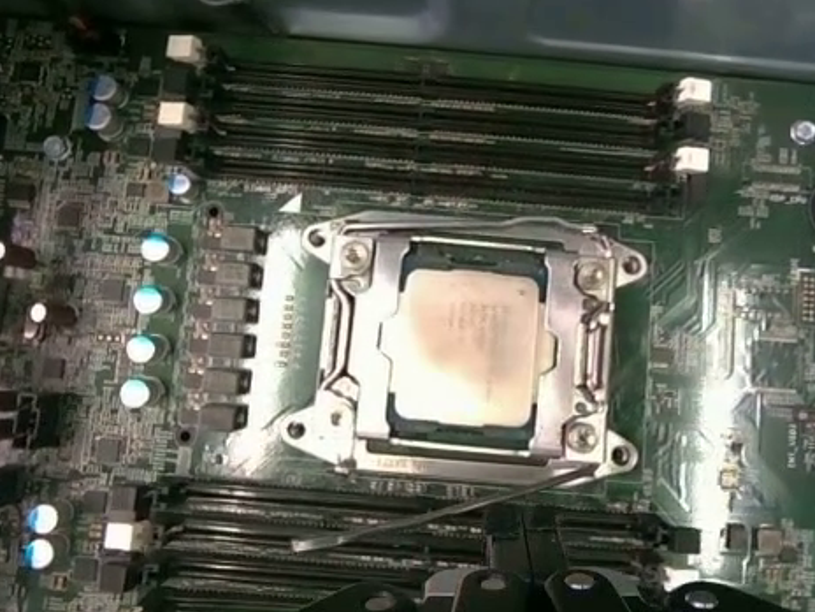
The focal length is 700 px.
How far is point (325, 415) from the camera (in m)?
0.198
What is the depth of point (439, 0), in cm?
19.5
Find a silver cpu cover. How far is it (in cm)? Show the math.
Pixel: (468, 361)
Opposite edges: (323, 340), (609, 355)
Size in pixels = √((609 - 323)² + (355 - 340)²) = 286 px
Actual size ≈ 8.2 cm
Depth = focal length · actual size / size in pixels = 700 · 8.2 / 286 = 20.1 cm
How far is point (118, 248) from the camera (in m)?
0.206
